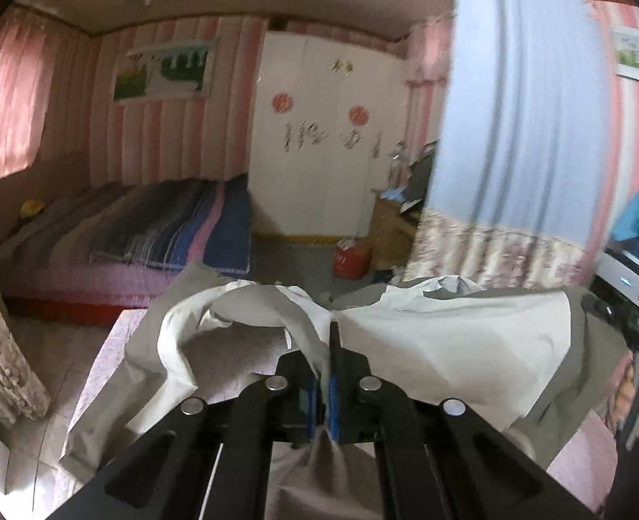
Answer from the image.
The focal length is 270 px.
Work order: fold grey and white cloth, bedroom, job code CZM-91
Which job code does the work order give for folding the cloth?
The job code for folding the cloth is CZM-91.
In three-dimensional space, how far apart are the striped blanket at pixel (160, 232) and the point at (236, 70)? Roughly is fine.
2.2 m
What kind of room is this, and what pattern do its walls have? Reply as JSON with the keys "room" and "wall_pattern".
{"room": "bedroom", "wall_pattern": "stripes"}
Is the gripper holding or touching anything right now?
Yes, its jaws are pinching a piece of grey and white fabric.
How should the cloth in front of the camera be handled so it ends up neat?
Grip an edge, lift gently, smooth flat
